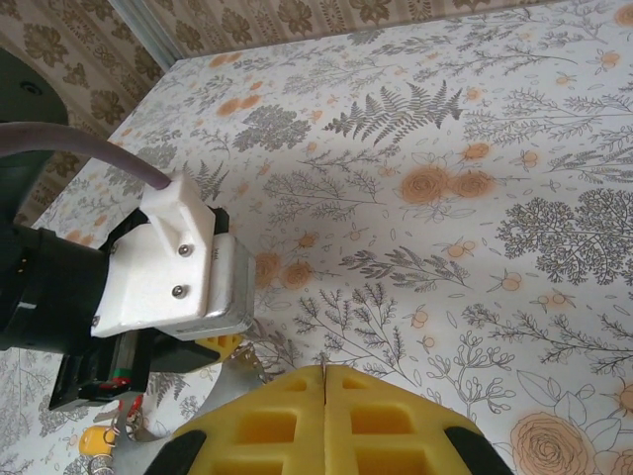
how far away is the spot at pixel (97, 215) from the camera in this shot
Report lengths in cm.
57.0
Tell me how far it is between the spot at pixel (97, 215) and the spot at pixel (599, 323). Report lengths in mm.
610
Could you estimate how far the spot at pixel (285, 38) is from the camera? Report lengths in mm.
689
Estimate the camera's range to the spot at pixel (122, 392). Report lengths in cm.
18.4
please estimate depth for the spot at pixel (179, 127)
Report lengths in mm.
622
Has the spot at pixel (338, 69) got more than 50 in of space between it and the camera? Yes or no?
no
